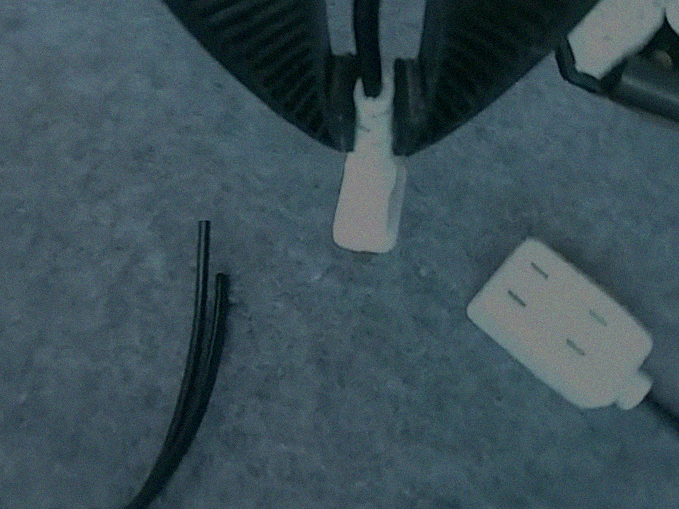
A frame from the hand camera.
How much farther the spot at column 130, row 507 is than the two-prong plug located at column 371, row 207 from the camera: 4cm.
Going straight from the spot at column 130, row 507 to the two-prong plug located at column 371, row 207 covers 12cm.
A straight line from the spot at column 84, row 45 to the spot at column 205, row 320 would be 12cm long.
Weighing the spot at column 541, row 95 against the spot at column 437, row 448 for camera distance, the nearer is the spot at column 437, row 448.
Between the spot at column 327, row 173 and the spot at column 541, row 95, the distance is 9cm.
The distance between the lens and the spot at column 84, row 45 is 23cm.
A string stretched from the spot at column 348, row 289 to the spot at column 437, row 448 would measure 6cm.
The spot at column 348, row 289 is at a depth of 20cm.
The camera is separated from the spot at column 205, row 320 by 20cm.
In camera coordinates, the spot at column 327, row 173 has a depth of 22cm.
